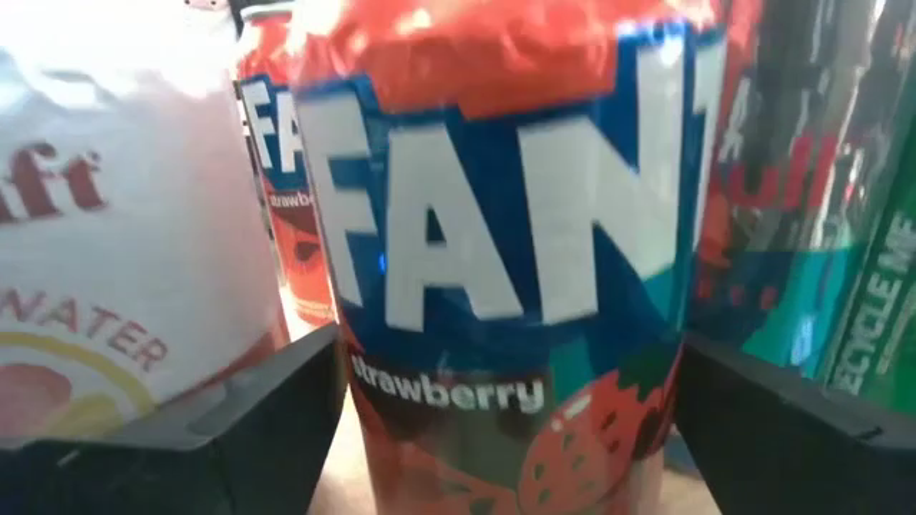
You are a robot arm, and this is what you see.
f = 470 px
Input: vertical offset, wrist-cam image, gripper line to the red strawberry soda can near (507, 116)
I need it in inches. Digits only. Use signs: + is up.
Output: +2.1
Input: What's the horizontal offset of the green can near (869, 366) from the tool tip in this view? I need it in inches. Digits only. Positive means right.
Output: +3.5
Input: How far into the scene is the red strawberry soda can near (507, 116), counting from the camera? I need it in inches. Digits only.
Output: 2.0
